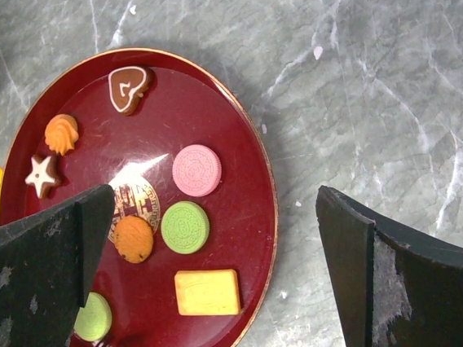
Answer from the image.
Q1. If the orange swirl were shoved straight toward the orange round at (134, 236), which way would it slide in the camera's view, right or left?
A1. right

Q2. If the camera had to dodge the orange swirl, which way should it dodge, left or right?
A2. right

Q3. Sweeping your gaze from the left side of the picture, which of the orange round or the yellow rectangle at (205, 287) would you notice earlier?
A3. the orange round

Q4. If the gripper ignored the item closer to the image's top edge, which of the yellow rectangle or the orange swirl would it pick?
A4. the yellow rectangle

